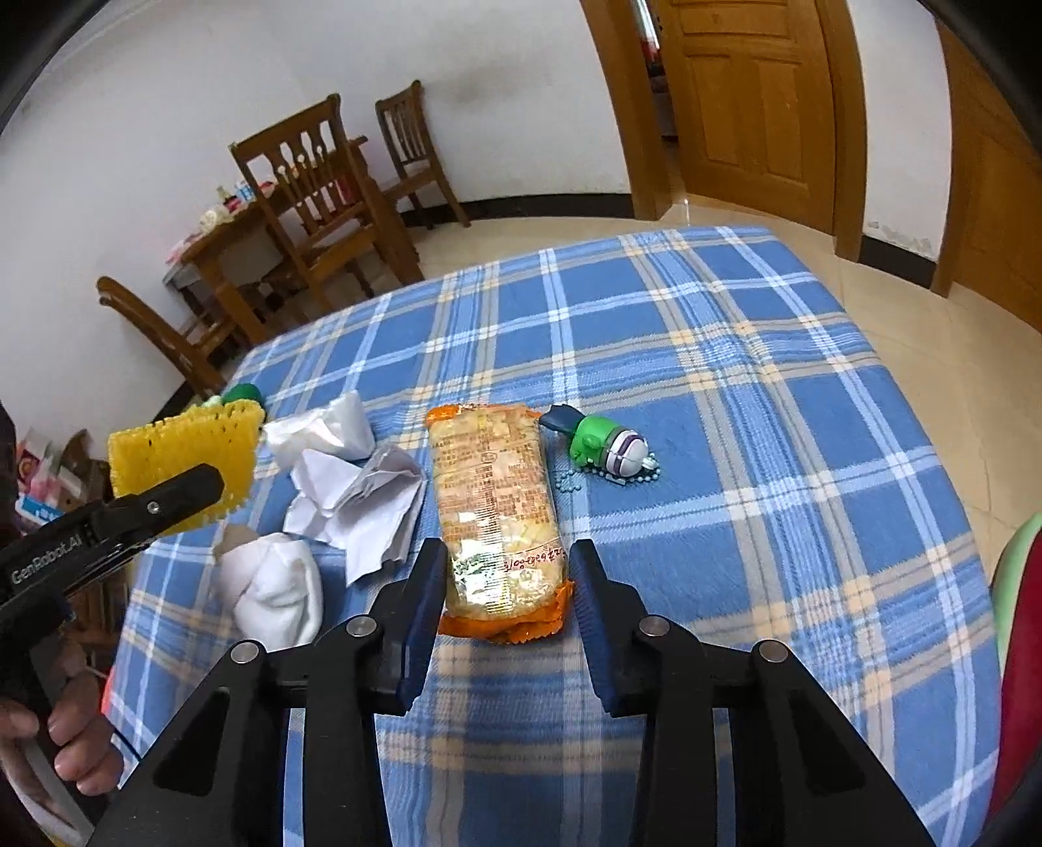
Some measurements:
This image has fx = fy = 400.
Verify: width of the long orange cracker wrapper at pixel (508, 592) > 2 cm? yes
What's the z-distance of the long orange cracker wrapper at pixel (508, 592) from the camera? 11.1 cm or so.
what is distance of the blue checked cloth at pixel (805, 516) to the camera The camera is 12.1 cm from the blue checked cloth at pixel (805, 516).
